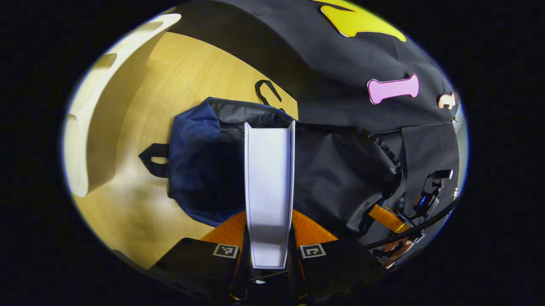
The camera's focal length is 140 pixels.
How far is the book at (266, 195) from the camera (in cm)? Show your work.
Actual size ≈ 3.8 cm
Endpoints: (245, 195), (293, 195)
Size in pixels = 293 − 245 = 48 px
Distance = focal length × actual size / size in pixels = 140 × 3.8 / 48 = 11.1 cm
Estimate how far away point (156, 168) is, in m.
0.176
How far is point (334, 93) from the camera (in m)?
0.450
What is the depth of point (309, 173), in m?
0.237
